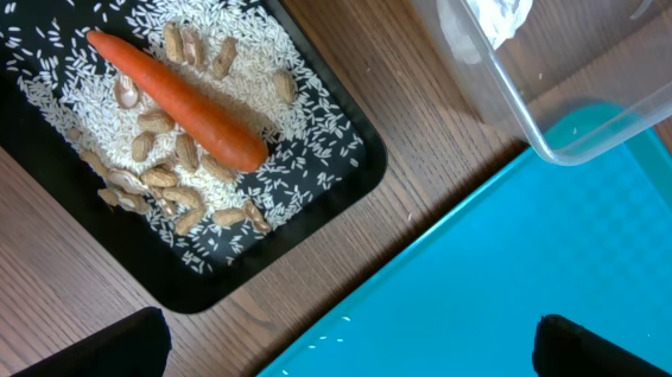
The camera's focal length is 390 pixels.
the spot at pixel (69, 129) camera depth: 27.3cm
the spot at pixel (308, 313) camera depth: 31.5cm
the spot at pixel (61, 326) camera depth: 31.6cm
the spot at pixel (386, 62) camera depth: 26.9cm
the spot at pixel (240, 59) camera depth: 26.1cm
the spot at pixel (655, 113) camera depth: 18.1cm
